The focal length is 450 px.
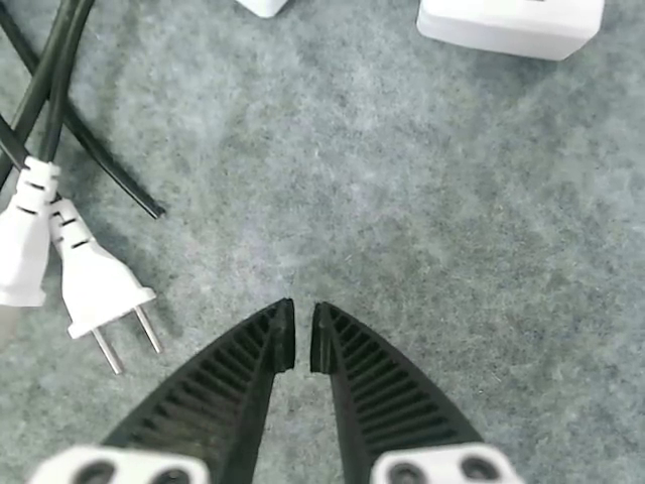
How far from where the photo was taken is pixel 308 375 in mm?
149

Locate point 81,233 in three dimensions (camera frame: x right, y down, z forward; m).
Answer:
(-0.075, -0.003, 0.136)

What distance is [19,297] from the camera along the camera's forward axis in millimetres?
124

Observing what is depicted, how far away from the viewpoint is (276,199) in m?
0.145

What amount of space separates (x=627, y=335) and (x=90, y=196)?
0.184 m

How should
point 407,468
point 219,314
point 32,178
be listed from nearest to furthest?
point 407,468
point 32,178
point 219,314

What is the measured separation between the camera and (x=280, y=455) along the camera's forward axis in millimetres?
149

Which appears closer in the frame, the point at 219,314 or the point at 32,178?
the point at 32,178

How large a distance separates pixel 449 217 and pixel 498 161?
0.080 feet

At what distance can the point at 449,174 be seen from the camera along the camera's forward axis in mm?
149

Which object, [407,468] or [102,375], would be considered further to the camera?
[102,375]

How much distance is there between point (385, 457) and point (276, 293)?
0.254ft

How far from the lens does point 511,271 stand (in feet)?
0.503

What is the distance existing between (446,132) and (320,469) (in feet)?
0.388

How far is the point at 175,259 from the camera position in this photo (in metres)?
0.143

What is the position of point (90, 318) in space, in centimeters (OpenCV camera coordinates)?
(-6.9, 2.1, 13.0)

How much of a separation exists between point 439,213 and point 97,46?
0.118m

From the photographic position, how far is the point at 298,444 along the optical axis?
0.150 metres

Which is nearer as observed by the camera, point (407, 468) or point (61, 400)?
point (407, 468)

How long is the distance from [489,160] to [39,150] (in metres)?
0.138

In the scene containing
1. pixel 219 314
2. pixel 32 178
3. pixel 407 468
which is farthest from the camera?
pixel 219 314

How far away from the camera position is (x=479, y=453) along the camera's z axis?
77mm

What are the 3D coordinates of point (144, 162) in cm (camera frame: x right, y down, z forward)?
(-5.8, -2.5, 14.0)
